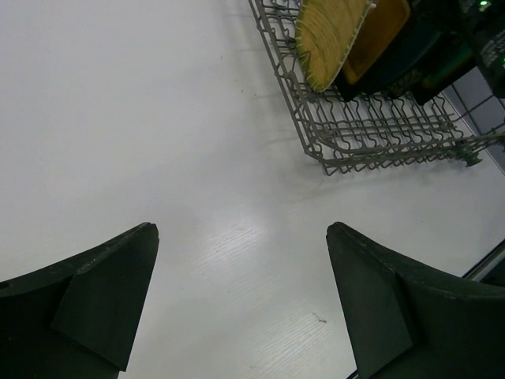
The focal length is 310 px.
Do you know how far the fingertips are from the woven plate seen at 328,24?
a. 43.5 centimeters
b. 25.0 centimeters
a.
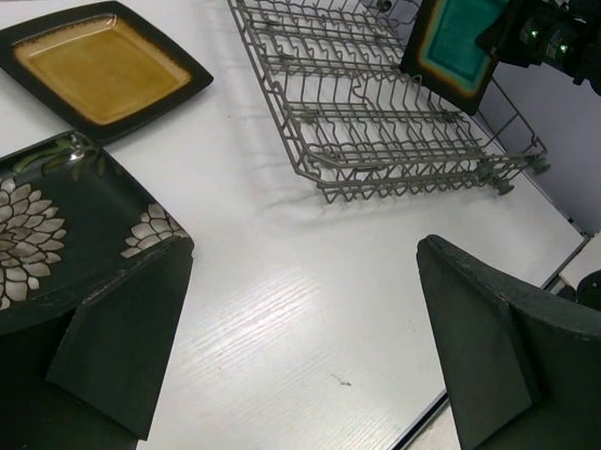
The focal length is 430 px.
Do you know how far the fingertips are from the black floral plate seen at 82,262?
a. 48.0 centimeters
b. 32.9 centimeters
b.
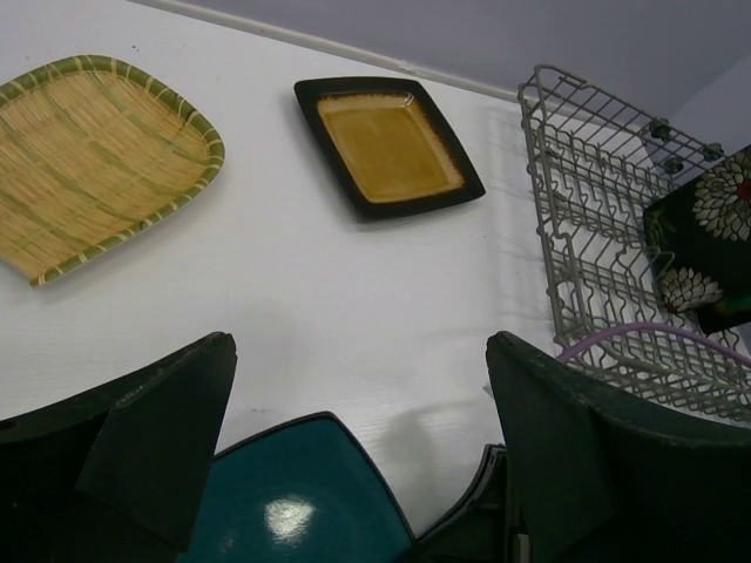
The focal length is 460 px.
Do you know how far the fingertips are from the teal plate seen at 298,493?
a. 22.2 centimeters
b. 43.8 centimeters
a.
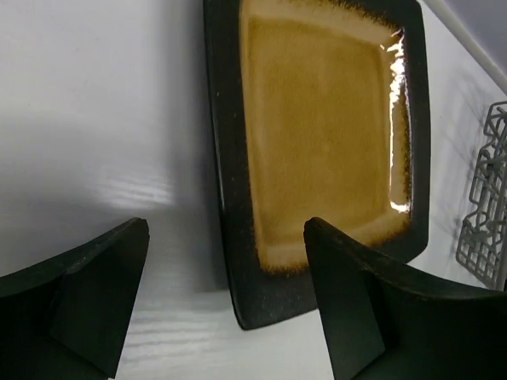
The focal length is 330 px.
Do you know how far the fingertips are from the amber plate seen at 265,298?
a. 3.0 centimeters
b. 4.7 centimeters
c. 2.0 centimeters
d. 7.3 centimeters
b.
